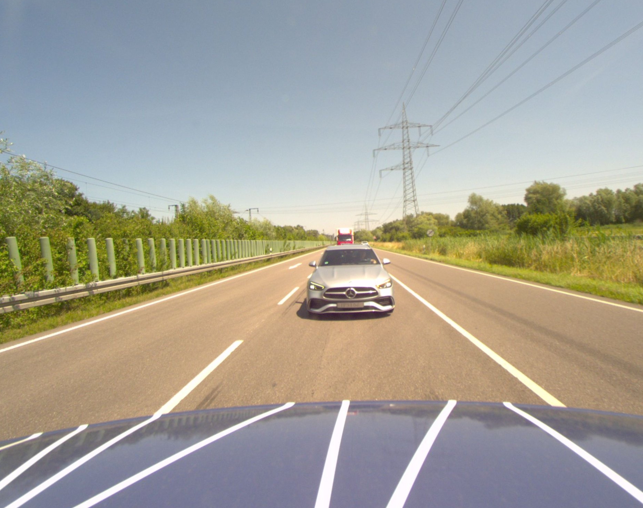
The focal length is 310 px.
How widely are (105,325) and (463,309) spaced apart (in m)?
8.16

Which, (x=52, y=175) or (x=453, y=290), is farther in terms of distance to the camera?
(x=52, y=175)

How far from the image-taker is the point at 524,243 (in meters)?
13.6

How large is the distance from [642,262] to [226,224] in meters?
25.6

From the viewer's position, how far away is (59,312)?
26.2 ft

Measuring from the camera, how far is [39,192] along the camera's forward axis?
35.0 ft

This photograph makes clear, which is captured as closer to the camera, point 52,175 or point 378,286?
point 378,286

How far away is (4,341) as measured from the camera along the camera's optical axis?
21.6 feet

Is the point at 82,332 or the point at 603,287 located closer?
the point at 82,332

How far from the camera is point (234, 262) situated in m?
18.9

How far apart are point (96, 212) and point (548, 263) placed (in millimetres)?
60984

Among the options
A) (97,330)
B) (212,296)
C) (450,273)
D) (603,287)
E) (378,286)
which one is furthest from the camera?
(450,273)

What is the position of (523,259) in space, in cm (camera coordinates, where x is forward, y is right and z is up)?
(1368, 926, -25)

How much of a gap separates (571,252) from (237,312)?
12.1 meters

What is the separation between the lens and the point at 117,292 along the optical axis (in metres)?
9.59

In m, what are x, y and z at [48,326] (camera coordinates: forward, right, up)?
(7.34, -5.83, -1.54)

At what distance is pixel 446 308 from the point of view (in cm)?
718

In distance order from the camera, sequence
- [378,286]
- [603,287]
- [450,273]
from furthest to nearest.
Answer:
[450,273] → [603,287] → [378,286]

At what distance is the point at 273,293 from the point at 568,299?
8.56 m

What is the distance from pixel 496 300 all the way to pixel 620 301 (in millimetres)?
2621

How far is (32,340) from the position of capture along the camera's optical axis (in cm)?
667

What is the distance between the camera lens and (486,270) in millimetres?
13877

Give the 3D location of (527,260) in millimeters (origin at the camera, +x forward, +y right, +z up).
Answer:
(13572, 9402, -302)
